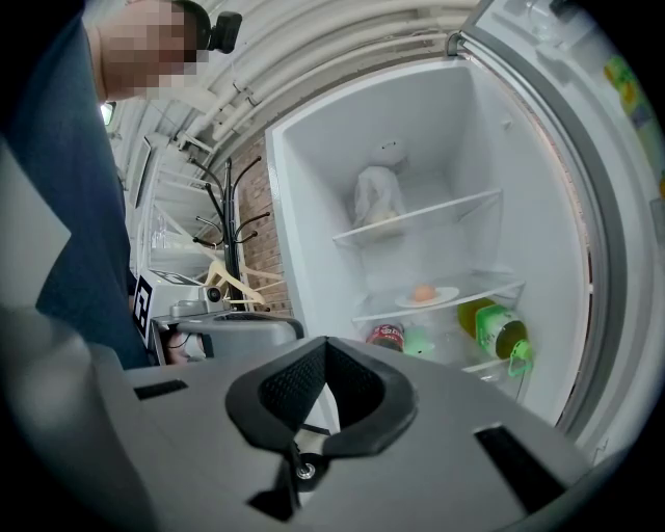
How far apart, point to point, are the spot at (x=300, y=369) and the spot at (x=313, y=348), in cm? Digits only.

1.8

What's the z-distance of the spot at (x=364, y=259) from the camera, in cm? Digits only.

63.3

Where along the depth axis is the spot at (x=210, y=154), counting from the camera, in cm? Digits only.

122.5

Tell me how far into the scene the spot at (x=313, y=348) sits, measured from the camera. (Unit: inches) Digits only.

3.7

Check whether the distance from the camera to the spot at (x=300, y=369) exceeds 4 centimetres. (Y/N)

Y

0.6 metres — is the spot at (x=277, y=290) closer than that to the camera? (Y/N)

N

